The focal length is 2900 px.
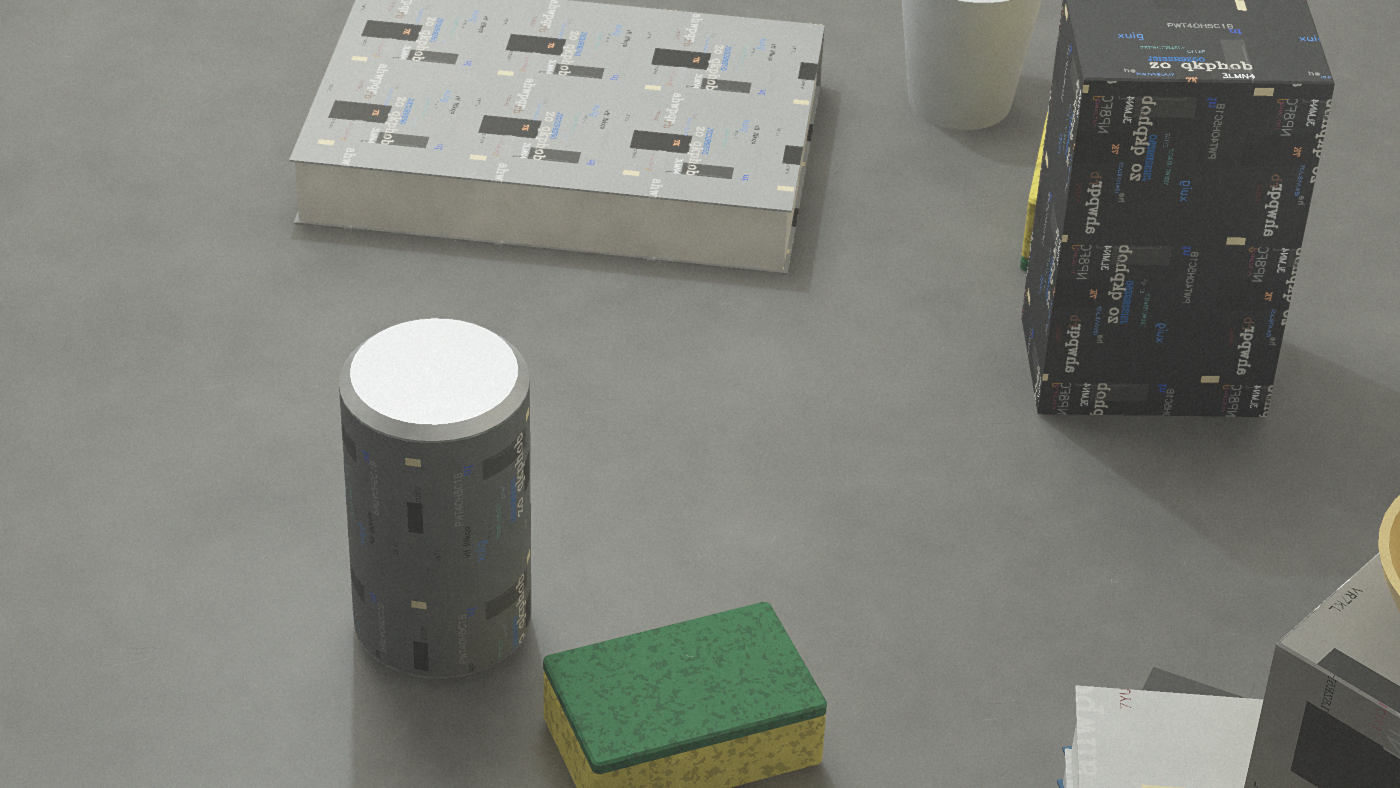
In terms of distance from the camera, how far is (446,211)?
1258 mm

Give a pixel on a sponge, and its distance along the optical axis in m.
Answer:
(686,705), 1.010 m

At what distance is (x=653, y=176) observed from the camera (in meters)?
1.249

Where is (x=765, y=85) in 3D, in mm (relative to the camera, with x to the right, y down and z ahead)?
(30, -139, 1306)

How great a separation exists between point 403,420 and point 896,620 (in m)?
0.219

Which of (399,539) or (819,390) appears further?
(819,390)

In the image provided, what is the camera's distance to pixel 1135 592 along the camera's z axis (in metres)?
1.108

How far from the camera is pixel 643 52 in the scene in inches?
52.10

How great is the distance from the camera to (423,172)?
4.087 feet

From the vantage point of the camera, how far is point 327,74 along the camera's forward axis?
4.269 feet

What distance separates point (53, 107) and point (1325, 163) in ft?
1.922

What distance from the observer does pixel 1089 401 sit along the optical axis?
1.183m

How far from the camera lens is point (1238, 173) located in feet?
3.646

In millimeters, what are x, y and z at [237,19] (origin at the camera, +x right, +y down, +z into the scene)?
(-223, -181, 1397)

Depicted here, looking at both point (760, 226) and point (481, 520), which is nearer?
point (481, 520)

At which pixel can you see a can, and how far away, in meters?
(438,496), 0.998 meters

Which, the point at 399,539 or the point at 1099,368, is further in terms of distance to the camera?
the point at 1099,368

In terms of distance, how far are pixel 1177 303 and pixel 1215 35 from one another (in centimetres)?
11.0

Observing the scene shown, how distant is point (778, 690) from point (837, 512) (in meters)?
0.136
